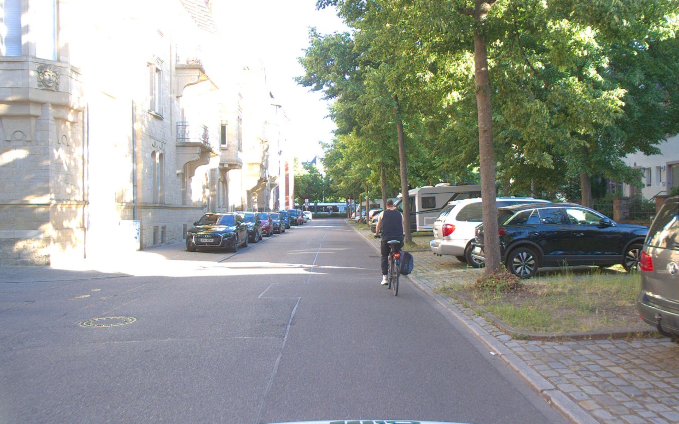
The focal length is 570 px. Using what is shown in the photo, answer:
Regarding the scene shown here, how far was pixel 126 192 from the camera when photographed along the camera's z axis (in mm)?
21212

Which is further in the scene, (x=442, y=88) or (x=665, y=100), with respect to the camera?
(x=665, y=100)

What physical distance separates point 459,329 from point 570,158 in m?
11.6

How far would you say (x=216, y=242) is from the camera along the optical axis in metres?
21.6

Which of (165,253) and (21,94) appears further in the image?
(165,253)

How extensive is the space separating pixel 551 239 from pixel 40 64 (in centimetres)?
1352

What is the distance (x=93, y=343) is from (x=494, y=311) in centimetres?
526

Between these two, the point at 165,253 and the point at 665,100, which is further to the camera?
the point at 165,253

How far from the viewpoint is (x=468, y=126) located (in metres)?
27.2

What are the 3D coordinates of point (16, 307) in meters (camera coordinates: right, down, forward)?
(-5.72, 1.63, 9.93)

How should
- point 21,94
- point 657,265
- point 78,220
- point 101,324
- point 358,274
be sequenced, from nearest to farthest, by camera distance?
point 657,265, point 101,324, point 358,274, point 21,94, point 78,220

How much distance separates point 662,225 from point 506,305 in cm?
278

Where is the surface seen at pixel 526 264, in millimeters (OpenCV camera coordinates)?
(3916, 1150, 12321)

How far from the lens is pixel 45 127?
15.6 metres

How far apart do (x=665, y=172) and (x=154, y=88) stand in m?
24.4

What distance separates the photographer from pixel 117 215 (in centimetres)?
2036

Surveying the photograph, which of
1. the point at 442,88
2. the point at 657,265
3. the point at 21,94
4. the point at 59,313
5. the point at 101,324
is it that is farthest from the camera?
the point at 21,94

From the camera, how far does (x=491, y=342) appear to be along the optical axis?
22.0ft

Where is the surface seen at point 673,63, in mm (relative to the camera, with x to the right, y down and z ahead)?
(9680, -4071, 16838)

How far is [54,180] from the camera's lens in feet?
51.8

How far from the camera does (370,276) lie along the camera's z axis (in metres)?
13.3

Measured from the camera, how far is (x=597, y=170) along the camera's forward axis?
21.8 m

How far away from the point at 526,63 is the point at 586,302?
429cm
